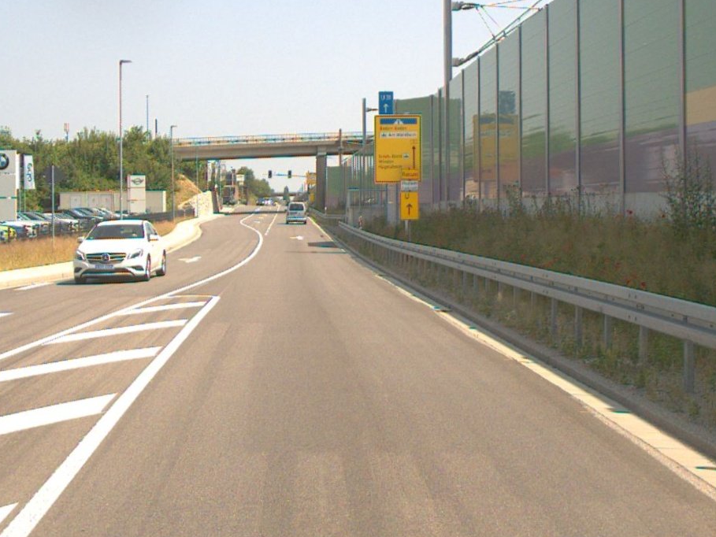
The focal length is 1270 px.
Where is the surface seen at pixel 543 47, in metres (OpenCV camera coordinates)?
(4.69, -5.35, 32.19)

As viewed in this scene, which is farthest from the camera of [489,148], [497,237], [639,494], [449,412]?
[489,148]

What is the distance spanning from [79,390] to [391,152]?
41.0m

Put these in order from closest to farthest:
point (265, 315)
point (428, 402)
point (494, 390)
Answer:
point (428, 402) → point (494, 390) → point (265, 315)

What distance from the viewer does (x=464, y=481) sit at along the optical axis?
23.7 feet

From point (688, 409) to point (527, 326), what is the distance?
6599 millimetres

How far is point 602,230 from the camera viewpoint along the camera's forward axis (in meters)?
21.5

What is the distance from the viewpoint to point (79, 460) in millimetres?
7731

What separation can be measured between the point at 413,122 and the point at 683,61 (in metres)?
30.5

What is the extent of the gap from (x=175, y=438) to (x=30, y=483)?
154 centimetres

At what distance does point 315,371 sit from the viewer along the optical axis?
12.2 metres

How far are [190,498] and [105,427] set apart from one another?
225 cm

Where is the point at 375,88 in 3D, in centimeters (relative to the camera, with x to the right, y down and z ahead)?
(69, -686, 5071)

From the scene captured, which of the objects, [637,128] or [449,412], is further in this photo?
[637,128]

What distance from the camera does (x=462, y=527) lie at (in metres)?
6.28

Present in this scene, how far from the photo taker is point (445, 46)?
5108 cm

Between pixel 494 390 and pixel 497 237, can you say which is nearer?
pixel 494 390

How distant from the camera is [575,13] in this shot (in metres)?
28.3

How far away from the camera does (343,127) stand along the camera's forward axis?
5097 cm

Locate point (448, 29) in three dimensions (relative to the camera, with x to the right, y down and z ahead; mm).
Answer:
(3659, -9199, 51164)

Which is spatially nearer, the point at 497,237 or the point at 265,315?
the point at 265,315

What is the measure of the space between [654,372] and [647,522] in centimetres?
460

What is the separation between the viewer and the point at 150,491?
698cm
